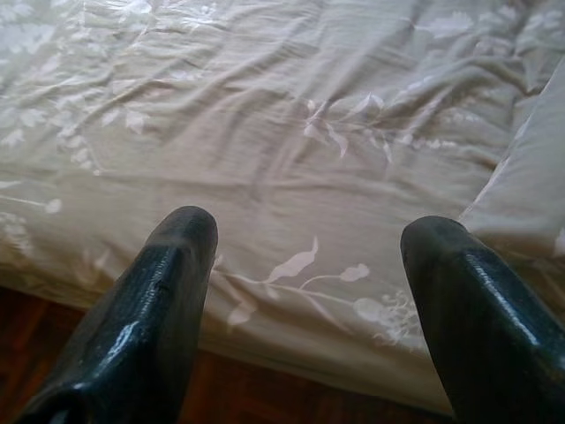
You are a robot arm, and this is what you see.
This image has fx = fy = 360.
the flowered bedsheet at (291, 159) z-depth = 444 millimeters
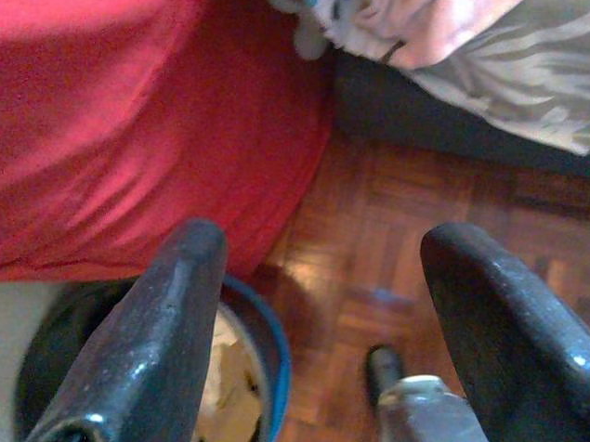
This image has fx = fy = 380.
point (440, 267) z-depth = 93 millimeters
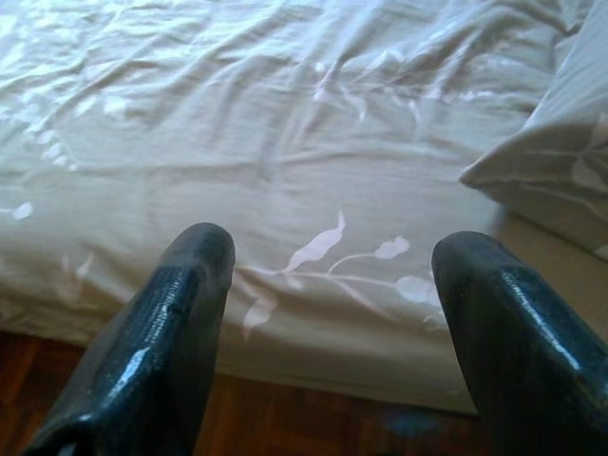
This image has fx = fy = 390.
point (38, 52) z-depth = 501 millimeters
